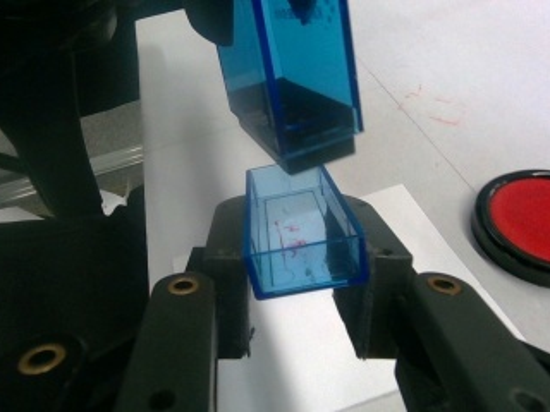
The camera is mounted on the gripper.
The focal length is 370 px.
Q: Do you think pixel [107, 127] or pixel [533, 253] is closer to the camera?
A: pixel [533, 253]
Q: Do you think pixel [73, 96] or pixel [251, 237] is closer to the camera?
A: pixel [251, 237]
Q: Do you think pixel [23, 246] or pixel [141, 83] is closer to the camera?
A: pixel [23, 246]
Q: How far into the scene is pixel [169, 112], counting from the camera, in centimeters? Number only.
A: 31.7
Q: What is the distance between pixel [533, 253] and pixel [141, 83], measured point to point, in centimeters? Number only.
A: 33.3
